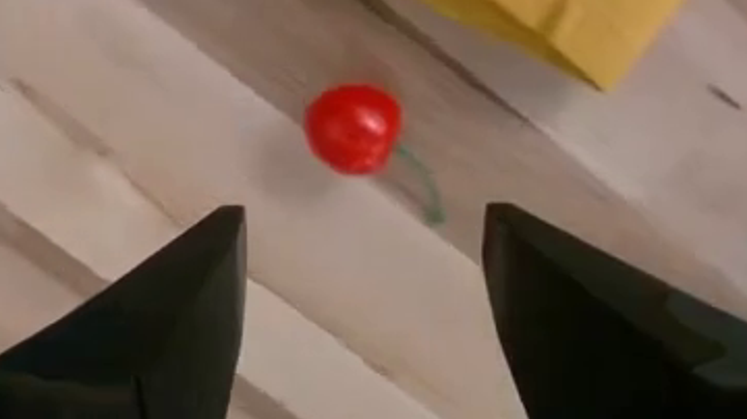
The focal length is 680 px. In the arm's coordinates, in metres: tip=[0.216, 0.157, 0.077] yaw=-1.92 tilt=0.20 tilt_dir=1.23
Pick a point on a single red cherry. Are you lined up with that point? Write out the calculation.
Single red cherry: pixel (355, 131)
Where the gripper would land: (411, 74)
Error right in the image ~ -0.012 m
Error up in the image ~ -0.010 m
Image right, in the arm's axes = (cos(yaw), sin(yaw)) = (cos(-1.92), sin(-1.92)) = (-0.342, -0.940)
Image up, in the arm's axes = (-sin(yaw), cos(yaw)) = (0.940, -0.342)
Move = error right * image right + error up * image up = -0.012 * (-0.342, -0.940) + (-0.010) * (0.940, -0.342) = (-0.005, 0.015) m
New position = tip + move = (0.216, 0.157) + (-0.005, 0.015) = (0.211, 0.172) m
Distance to move = sqrt((-0.005)**2 + 0.015**2) = 0.016 m
Lined up (within 0.02 m)? 0.016 < 0.02, so yes
